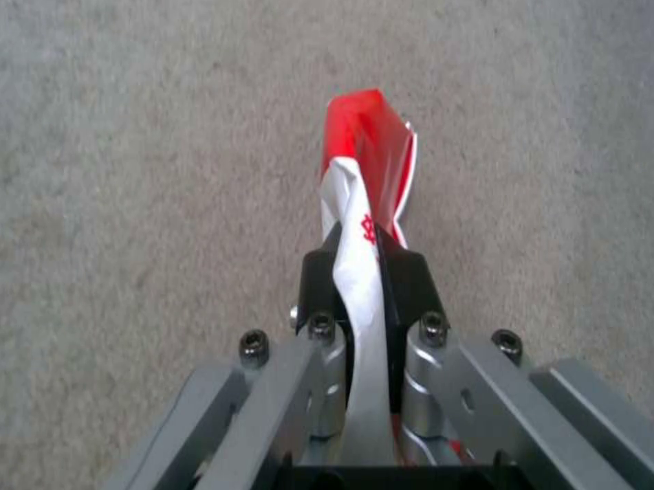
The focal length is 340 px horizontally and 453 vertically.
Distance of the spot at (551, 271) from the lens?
I'd say 202 millimetres.

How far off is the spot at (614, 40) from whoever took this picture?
Depth: 309 millimetres.

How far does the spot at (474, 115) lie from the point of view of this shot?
I'd say 231 millimetres.

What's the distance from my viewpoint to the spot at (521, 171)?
The spot at (521, 171) sits about 225 millimetres away.

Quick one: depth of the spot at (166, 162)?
About 164 millimetres.

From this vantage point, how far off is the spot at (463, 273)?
Depth: 187 millimetres.

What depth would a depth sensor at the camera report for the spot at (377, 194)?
Close to 141 millimetres.

